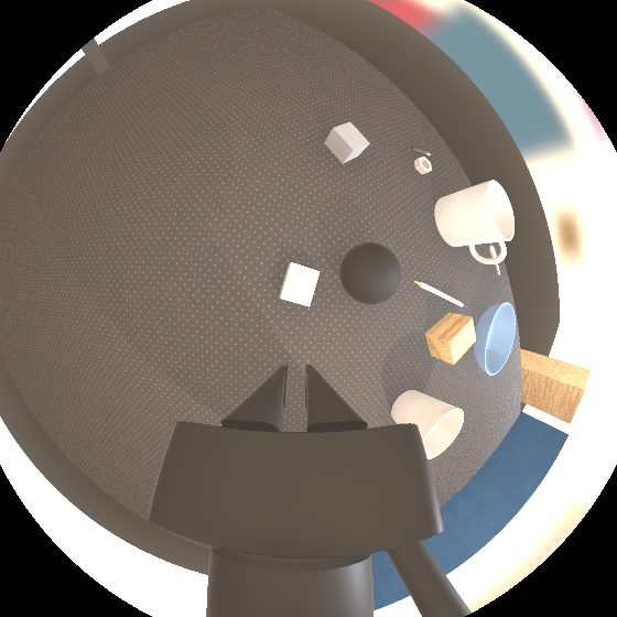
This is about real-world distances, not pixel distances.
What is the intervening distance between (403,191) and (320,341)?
242mm

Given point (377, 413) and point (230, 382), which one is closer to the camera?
point (230, 382)

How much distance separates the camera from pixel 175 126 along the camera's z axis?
173mm

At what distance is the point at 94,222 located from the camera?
16.5cm

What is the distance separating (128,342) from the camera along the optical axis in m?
0.198

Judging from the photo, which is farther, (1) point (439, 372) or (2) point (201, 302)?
(1) point (439, 372)

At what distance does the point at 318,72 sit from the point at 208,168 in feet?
0.872

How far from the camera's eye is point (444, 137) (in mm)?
1213

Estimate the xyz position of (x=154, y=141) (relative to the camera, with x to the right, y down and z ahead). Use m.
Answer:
(-0.203, -0.220, 0.170)

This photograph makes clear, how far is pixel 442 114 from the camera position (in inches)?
46.86

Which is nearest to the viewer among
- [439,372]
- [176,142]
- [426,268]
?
[176,142]

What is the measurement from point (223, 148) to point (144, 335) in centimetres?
24.5

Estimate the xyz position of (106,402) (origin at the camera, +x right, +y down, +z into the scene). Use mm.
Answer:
(-294, 137, 192)

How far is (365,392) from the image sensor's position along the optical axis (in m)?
0.279

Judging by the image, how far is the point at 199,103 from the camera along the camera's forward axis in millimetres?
174

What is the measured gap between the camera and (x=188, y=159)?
189 mm

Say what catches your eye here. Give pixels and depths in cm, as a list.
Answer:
- nut (420,166): 24.9 cm
- mug (476,218): 20.3 cm
- ball (370,273): 19.1 cm
- block (299,284): 22.2 cm
- pencil (441,294): 28.4 cm
- cup (428,418): 22.0 cm

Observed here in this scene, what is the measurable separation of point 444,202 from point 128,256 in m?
0.437
